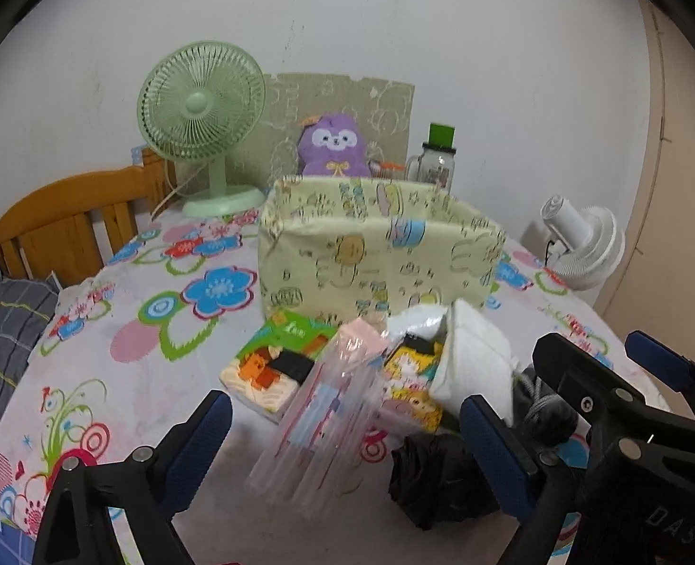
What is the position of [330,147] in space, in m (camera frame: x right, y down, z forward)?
(-0.032, -0.267, 0.532)

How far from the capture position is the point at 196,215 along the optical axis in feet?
1.595

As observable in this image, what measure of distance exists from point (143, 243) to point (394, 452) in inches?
18.28

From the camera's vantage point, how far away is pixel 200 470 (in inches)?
2.79

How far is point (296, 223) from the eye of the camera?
186 millimetres

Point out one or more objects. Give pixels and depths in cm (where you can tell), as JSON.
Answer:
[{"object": "green lid", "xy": [441, 136], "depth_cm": 51.8}, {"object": "wooden headboard", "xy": [65, 217]}, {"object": "purple plush", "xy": [334, 146], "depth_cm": 53.3}, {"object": "flowered tablecloth", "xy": [141, 407], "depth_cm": 15.7}, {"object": "yellow cartoon fabric box", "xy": [379, 260], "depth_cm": 21.1}, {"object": "clear plastic pack", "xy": [327, 417]}]

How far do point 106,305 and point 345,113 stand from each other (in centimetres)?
59.6

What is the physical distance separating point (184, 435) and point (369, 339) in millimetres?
163

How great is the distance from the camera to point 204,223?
0.456 metres

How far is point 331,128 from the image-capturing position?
1.804ft

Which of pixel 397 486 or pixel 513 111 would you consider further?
pixel 513 111

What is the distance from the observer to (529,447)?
65 mm

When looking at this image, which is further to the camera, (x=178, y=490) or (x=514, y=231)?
(x=514, y=231)

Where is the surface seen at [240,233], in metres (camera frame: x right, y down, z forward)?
(-0.162, -0.077, 0.421)

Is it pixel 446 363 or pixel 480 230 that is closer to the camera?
pixel 446 363

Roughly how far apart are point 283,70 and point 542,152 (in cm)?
74.3

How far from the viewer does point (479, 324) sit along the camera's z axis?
0.192m

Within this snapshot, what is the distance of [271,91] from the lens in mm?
538
